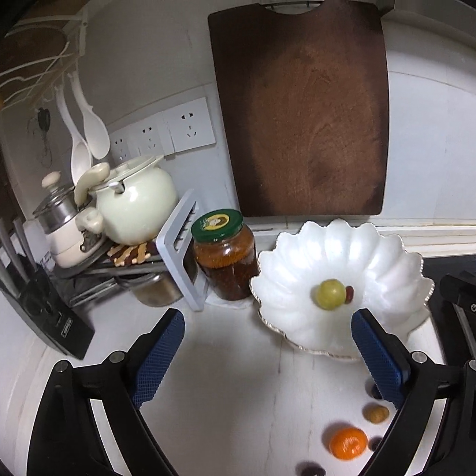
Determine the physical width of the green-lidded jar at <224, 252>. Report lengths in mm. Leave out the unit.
95
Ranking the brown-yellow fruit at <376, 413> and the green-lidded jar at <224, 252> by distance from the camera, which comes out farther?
green-lidded jar
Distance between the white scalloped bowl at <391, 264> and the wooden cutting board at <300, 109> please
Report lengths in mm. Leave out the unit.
309
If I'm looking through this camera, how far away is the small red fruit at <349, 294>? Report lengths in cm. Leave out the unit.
34.3
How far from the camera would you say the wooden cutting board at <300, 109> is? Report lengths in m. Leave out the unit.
0.293
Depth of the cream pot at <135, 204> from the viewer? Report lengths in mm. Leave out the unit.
300
